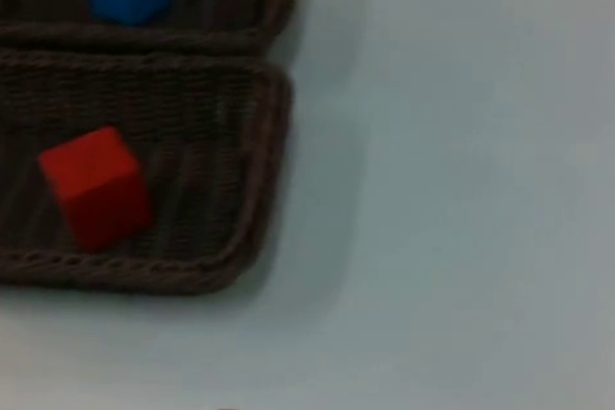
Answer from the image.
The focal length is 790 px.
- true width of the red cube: 5.2 cm.
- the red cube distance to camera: 48.2 cm.
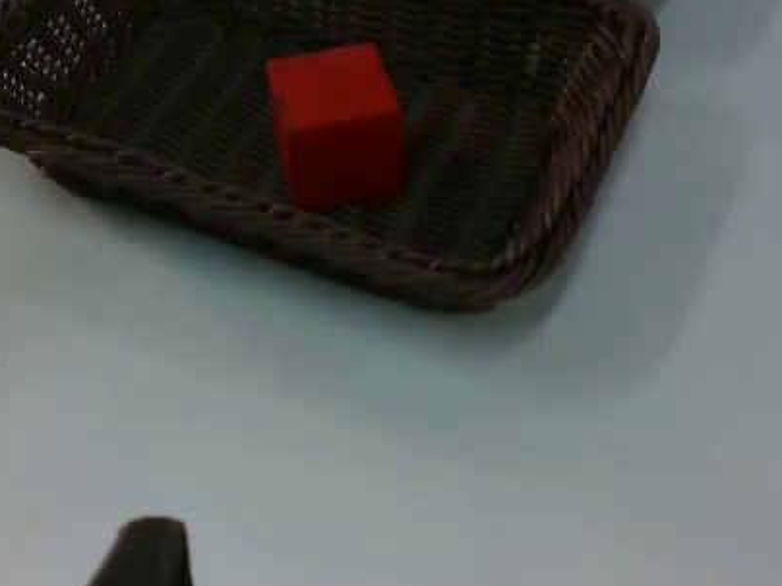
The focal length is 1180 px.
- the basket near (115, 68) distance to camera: 60.5 cm.
